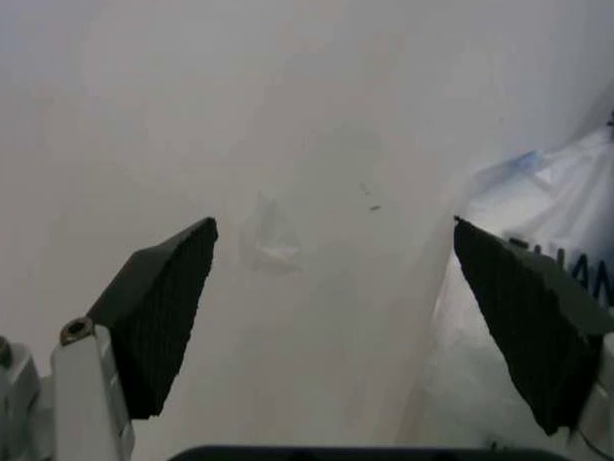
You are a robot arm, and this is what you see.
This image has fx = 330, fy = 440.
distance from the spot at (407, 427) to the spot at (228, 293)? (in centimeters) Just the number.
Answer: 22.6
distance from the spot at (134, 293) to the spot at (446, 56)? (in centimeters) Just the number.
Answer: 35.9
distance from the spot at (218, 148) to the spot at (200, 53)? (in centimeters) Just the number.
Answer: 7.8
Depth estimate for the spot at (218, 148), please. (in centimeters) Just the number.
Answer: 36.8
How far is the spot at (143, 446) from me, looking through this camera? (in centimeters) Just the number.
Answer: 42.2
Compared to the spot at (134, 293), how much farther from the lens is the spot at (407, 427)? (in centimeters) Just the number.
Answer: 24.2
